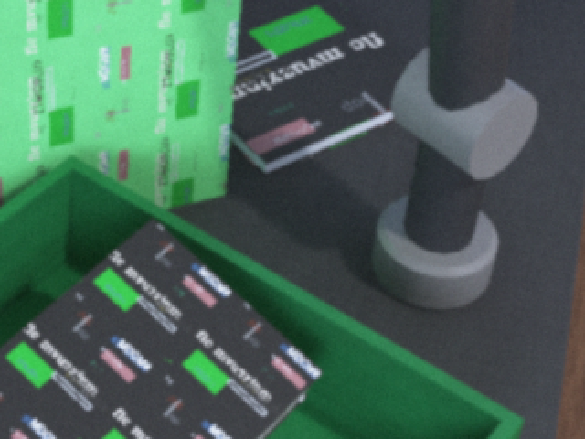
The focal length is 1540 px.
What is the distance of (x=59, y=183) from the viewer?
2.866 feet

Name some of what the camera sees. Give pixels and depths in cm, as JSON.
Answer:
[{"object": "book", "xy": [108, 419], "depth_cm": 74.8}]

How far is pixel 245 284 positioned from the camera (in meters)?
0.839

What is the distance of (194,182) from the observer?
0.962m

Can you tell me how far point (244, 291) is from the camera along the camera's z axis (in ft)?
2.767

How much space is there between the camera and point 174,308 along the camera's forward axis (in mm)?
789

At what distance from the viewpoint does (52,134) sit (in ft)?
2.906
